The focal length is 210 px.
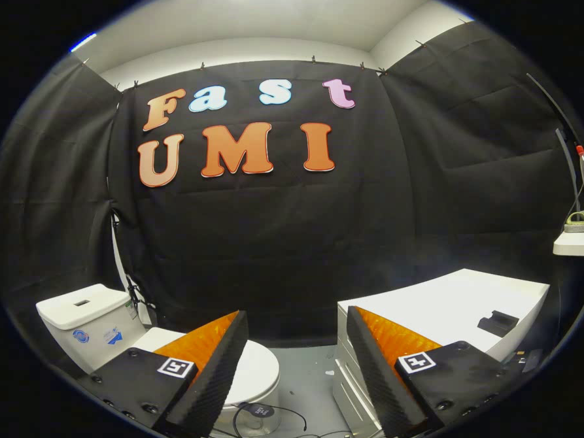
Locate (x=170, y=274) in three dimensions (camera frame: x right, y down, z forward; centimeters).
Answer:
(-75.8, 39.4, 110.8)

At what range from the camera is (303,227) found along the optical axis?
1.092m

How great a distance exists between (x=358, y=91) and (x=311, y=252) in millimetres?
1206

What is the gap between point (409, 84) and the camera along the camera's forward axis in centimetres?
91.6

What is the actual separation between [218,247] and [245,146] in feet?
2.110

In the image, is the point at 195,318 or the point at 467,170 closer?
the point at 467,170

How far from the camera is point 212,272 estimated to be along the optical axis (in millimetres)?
1098

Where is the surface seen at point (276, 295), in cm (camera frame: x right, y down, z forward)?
(-8.6, 49.4, 111.1)

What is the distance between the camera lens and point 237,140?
1.056m

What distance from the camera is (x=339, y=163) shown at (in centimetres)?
108.6

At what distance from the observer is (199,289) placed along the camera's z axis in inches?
43.71

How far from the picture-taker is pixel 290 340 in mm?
1123

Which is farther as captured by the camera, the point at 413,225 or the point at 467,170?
the point at 413,225

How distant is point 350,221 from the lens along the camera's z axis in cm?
110.2

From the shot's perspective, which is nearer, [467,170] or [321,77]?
[467,170]

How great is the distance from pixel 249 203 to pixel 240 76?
38.92 inches

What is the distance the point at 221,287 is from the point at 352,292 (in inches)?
29.96

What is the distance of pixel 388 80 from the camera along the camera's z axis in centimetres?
104.1

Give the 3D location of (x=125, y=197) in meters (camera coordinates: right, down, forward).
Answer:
(-1.098, -0.164, 1.051)

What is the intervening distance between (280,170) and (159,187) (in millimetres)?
729

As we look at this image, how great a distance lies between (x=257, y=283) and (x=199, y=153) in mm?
888
